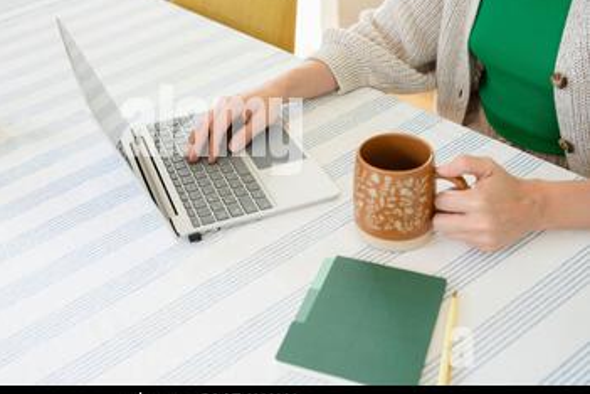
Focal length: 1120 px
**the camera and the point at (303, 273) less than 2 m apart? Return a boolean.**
true

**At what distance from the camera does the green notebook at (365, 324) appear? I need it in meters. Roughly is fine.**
1.02 m

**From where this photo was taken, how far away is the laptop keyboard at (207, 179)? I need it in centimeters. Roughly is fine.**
122 cm

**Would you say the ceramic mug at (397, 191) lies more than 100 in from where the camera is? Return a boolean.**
false

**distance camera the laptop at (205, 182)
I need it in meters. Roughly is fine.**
1.21 m

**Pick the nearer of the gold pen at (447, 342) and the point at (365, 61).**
the gold pen at (447, 342)

